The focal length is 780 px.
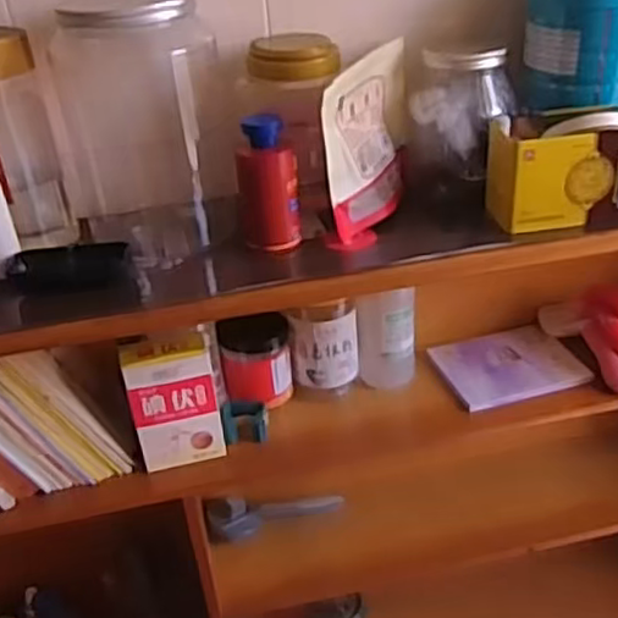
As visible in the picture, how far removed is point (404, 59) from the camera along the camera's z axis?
0.882 m

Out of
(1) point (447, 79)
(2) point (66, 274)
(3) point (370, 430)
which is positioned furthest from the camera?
(3) point (370, 430)

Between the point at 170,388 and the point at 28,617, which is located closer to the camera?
the point at 170,388

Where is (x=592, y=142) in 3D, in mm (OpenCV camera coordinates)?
(265, -152, 753)

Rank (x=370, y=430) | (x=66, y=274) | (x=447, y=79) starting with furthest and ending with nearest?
(x=370, y=430)
(x=447, y=79)
(x=66, y=274)

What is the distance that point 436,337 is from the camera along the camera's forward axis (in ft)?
3.689

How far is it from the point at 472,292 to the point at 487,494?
1.048ft

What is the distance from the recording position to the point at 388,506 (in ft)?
3.766

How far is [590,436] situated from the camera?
116.1 centimetres

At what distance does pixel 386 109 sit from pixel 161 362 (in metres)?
0.364

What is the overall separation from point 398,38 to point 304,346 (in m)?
0.353

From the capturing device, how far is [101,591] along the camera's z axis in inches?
42.33

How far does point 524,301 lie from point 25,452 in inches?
26.07

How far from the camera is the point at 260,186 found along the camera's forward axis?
0.768 meters

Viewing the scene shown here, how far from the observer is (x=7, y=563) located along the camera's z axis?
3.523ft

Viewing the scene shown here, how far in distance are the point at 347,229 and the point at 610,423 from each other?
59.8 centimetres

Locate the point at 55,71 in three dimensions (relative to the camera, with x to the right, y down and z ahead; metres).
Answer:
(-0.231, -0.212, 0.746)

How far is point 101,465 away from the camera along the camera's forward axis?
87.6 centimetres

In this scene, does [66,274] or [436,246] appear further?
[436,246]

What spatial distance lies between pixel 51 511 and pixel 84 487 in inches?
1.78

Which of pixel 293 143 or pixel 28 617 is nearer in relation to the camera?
pixel 293 143

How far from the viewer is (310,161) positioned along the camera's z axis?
83.8cm

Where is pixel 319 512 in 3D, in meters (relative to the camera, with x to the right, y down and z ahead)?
(0.015, 0.302, 1.126)
